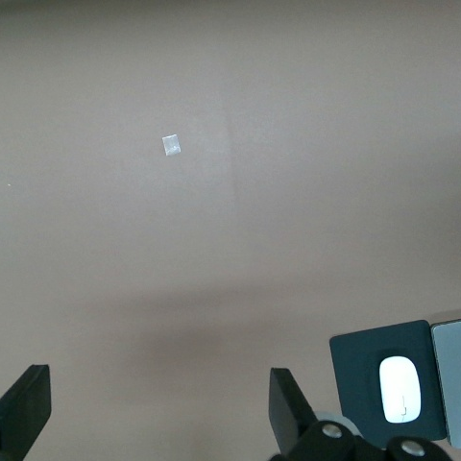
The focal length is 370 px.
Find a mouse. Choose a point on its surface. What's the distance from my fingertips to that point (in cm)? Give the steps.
Where the fingertips would meet: at (161, 375), depth ≈ 16.4 cm
Mouse: at (399, 388), depth ≈ 59.3 cm
Forward = object depth - fingertip depth = 59.3 - 16.4 = 42.9 cm
Right of the fingertips ≈ 35.5 cm
Down from the fingertips ≈ 18.5 cm
Total distance = √(forward² + right² + down²) = √(42.9² + 35.5² + 18.5²) = 58.7 cm
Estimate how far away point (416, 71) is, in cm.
56.8
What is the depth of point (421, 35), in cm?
56.3
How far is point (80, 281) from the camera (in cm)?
62.5
